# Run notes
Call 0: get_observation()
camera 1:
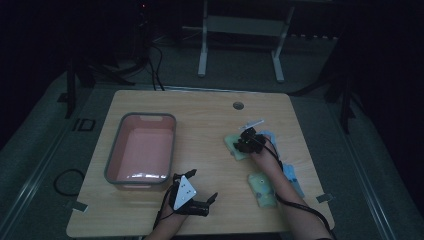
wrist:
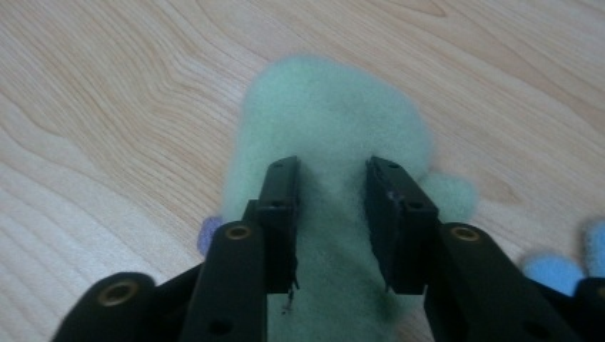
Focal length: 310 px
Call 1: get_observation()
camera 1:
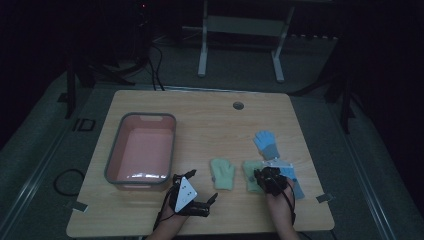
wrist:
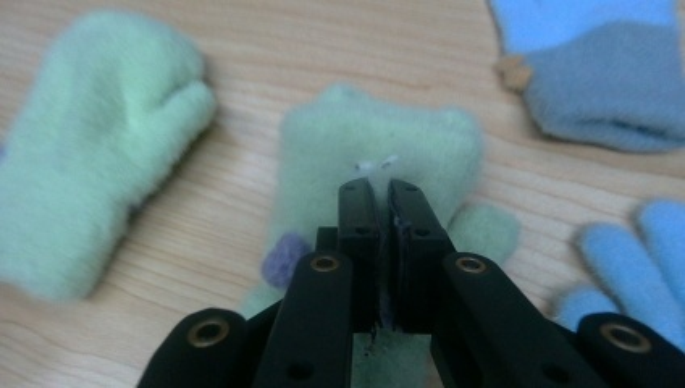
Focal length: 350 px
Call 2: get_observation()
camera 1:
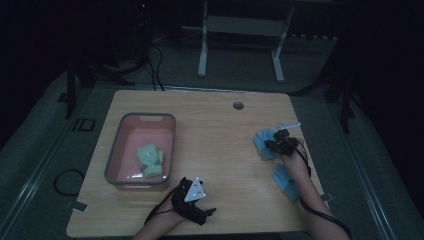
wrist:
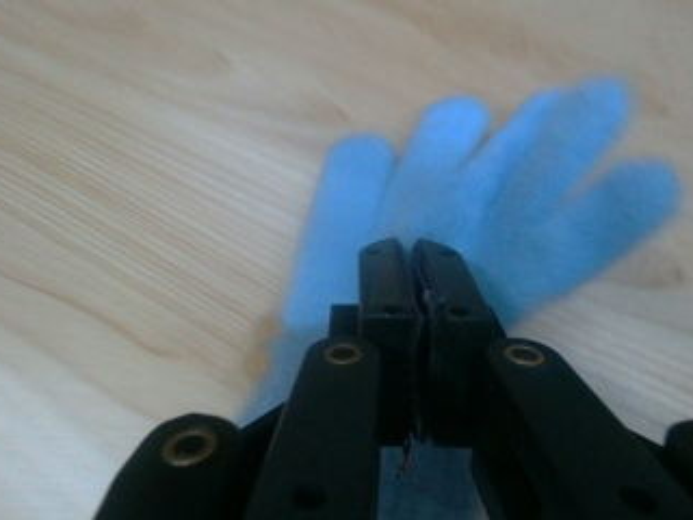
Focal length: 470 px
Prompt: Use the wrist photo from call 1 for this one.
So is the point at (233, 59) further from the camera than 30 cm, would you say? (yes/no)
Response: No.

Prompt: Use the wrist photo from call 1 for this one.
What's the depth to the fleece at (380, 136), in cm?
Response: 9.6 cm.

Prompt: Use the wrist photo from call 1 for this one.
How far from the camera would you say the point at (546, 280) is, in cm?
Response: 11.9 cm.

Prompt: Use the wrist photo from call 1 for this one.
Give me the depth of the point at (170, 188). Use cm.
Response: It's roughly 14.0 cm from the lens.

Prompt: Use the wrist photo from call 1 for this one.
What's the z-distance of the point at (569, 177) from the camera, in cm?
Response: That's 13.5 cm.

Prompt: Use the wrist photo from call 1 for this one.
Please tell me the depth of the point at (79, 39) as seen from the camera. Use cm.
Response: 14.2 cm or so.

